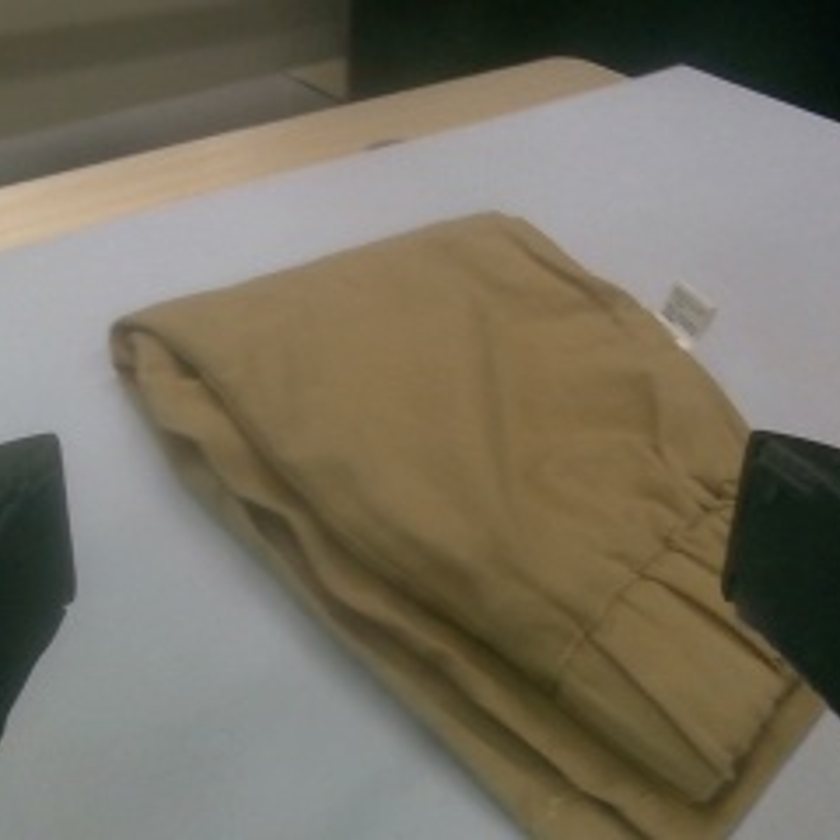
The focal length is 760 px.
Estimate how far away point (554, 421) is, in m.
0.240
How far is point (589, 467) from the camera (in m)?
0.220
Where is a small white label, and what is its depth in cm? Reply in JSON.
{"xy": [687, 313], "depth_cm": 26.6}
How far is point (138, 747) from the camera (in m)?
0.183
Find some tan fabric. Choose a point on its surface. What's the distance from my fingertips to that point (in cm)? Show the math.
Where the fingertips would meet: at (384, 470), depth ≈ 11.4 cm
Tan fabric: at (439, 418), depth ≈ 22.8 cm
Forward = object depth − fingertip depth = 22.8 − 11.4 = 11.4 cm
Right of the fingertips ≈ 2.6 cm
Down from the fingertips ≈ -0.8 cm
Total distance = √(forward² + right² + down²) = √(11.4² + 2.6² + (-0.8)²) = 11.7 cm
